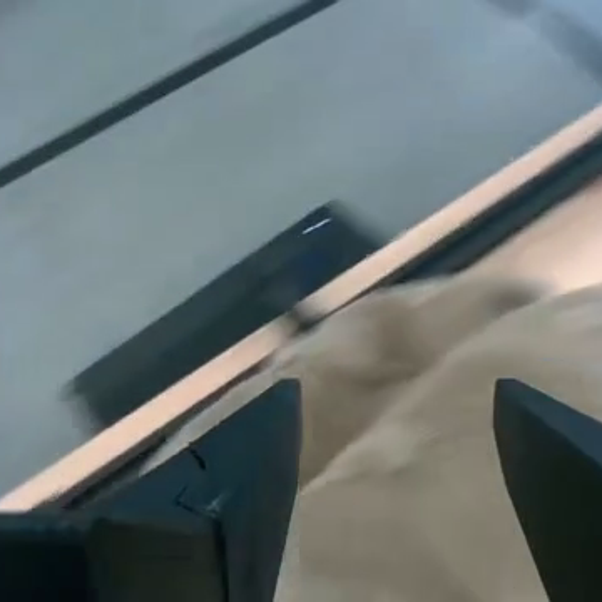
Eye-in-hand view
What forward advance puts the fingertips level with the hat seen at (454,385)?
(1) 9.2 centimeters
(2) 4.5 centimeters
(1)
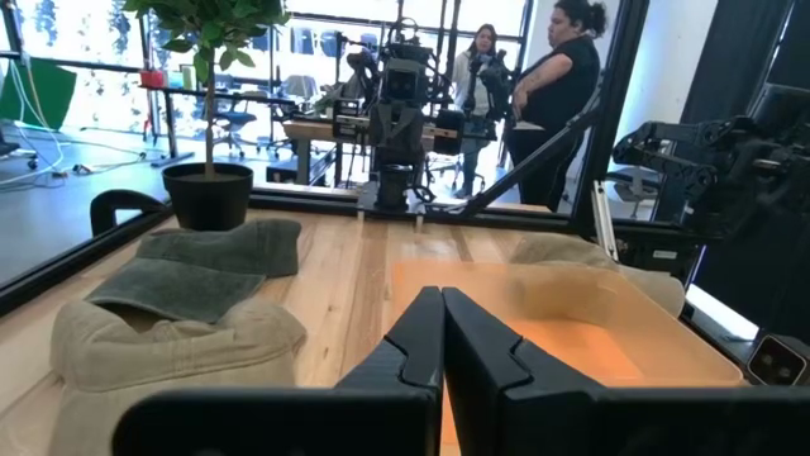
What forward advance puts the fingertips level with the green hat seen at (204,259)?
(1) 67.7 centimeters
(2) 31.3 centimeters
(2)
